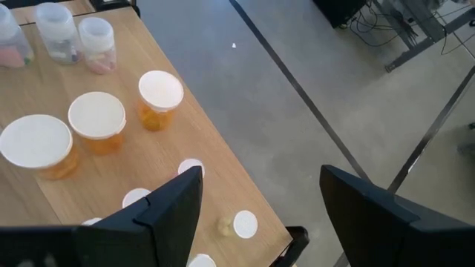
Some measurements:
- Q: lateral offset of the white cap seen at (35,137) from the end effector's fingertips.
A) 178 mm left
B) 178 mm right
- A
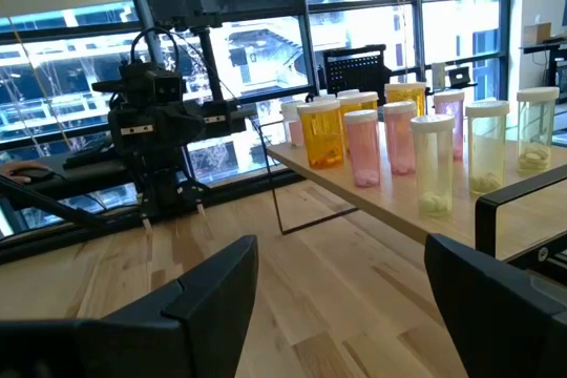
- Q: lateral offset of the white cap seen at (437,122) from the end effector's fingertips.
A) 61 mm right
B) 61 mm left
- A
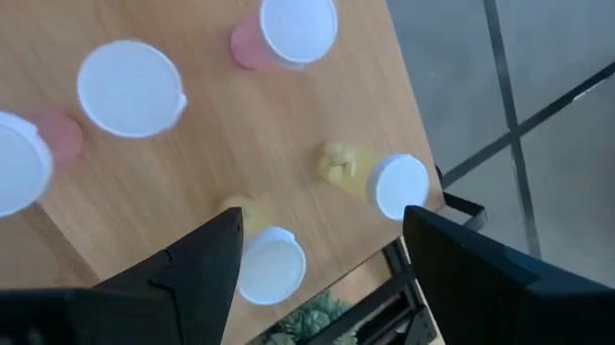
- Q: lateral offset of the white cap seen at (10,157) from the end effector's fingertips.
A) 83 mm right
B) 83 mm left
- B
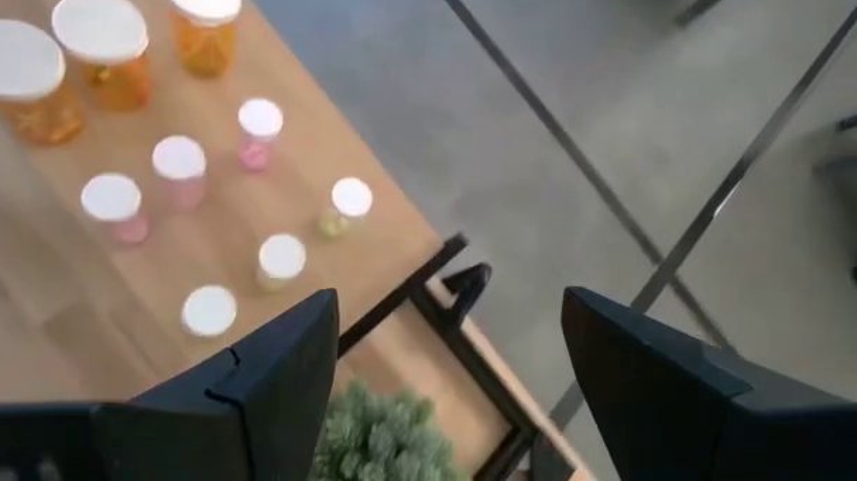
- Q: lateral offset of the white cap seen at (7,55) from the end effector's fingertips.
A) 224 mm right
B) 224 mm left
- B
